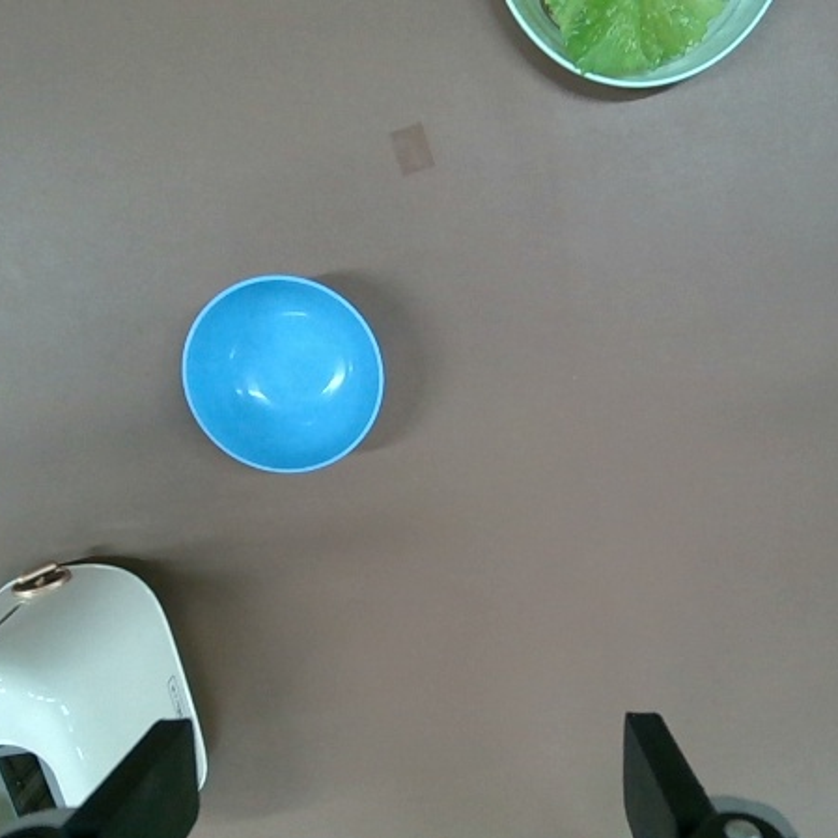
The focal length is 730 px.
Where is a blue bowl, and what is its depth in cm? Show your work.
Pixel: (280, 355)
Endpoints: (183, 373), (383, 373)
Size in pixels = 383 − 183 = 200 px
Actual size ≈ 13.3 cm
Depth = focal length × actual size ÷ size in pixels = 730 × 13.3 ÷ 200 = 48.5 cm
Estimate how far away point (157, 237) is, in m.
0.506
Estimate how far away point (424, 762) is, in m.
0.635
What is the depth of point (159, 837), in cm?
13.1
